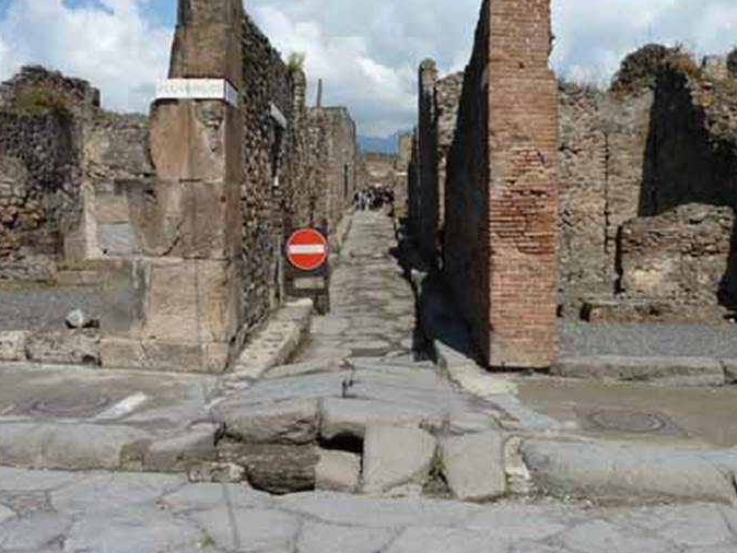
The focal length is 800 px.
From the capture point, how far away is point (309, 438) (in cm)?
460

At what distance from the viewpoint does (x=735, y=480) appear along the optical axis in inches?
161

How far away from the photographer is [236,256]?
24.2ft

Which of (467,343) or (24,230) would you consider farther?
(24,230)

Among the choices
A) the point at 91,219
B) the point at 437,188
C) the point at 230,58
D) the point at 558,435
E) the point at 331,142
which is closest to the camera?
the point at 558,435

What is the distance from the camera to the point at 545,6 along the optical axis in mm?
6638

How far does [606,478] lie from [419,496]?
3.25 ft

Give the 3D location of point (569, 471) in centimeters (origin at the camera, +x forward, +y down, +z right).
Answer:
(420, 104, 107)

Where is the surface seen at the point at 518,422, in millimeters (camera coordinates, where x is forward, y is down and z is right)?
(4994, 921, 949)

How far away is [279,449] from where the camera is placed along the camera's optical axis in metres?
4.56

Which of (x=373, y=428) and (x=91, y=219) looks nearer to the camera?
(x=373, y=428)

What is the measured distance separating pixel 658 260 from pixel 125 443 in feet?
29.9

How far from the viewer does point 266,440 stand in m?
4.60

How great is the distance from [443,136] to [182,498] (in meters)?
11.9

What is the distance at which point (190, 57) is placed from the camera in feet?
22.4

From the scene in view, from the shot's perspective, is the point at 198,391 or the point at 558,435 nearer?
the point at 558,435

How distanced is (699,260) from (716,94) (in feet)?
14.4

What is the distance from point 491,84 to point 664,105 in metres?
11.3

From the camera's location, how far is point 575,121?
16.8 m

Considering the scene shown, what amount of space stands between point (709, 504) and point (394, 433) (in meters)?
1.71

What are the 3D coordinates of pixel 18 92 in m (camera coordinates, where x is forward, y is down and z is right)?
(18.64, -4.14, -7.88)

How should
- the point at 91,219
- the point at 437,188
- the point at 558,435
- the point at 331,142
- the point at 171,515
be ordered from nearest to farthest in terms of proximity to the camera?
the point at 171,515, the point at 558,435, the point at 437,188, the point at 91,219, the point at 331,142

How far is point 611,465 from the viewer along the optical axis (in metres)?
4.18
